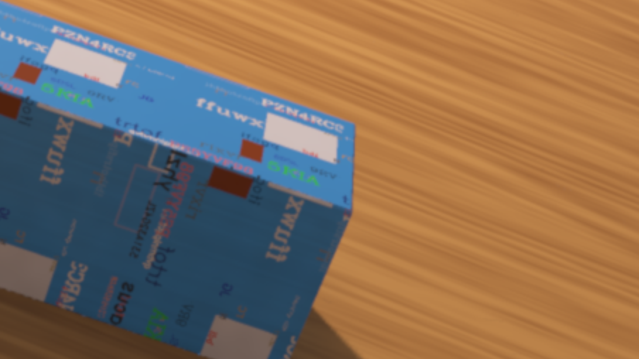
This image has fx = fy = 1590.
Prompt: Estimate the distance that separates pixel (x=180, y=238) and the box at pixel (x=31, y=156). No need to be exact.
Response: They're about 5 centimetres apart.

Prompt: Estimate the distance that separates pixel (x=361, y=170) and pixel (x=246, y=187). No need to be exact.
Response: They're about 20 centimetres apart.

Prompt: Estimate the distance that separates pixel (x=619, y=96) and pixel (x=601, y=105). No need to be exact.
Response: They're about 3 centimetres apart.

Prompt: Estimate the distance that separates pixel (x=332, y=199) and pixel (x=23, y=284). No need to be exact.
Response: They're about 10 centimetres apart.

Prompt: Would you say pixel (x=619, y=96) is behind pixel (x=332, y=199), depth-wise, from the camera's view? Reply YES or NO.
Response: YES

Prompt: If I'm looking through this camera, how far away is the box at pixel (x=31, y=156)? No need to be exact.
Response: Approximately 49 centimetres.

